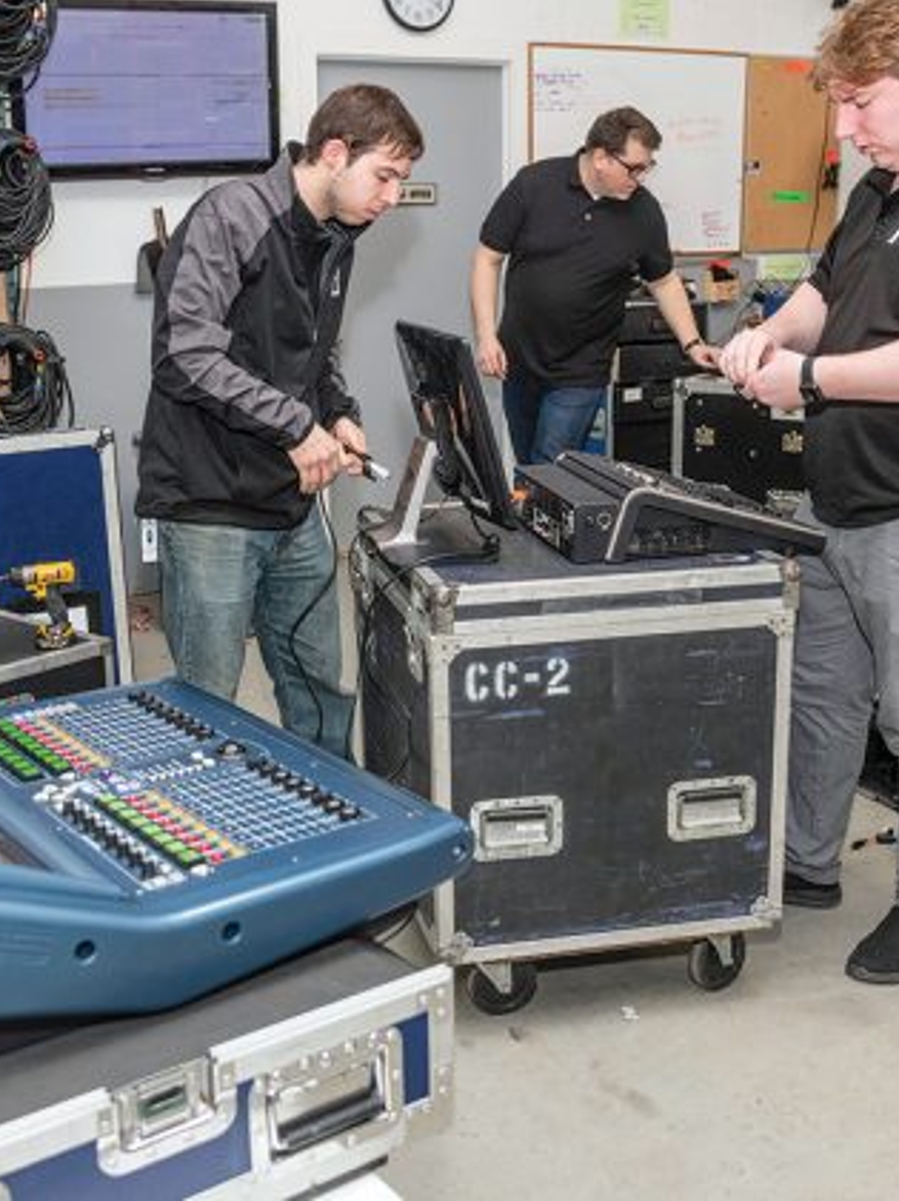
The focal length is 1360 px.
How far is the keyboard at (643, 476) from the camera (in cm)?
248.4
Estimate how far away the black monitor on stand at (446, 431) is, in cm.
241.2
